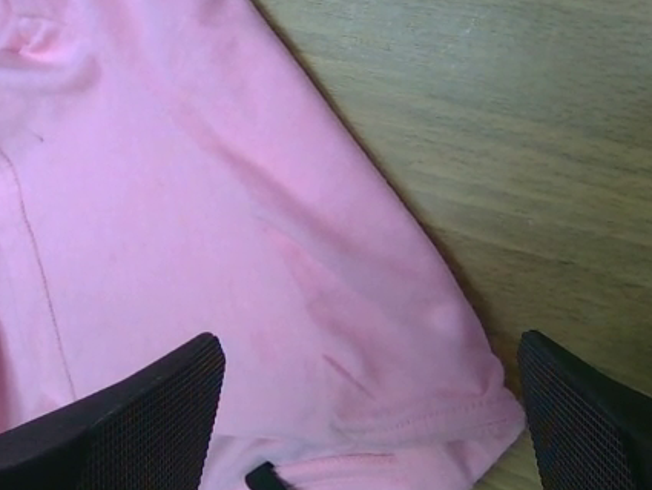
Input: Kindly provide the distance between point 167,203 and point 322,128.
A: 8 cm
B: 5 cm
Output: A
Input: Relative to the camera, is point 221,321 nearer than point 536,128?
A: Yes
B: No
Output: B
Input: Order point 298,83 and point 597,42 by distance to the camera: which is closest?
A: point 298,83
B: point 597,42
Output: B
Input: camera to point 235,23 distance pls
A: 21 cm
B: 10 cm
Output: A
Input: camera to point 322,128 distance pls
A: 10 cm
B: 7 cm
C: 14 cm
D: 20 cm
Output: D
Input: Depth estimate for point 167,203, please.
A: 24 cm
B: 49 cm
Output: A
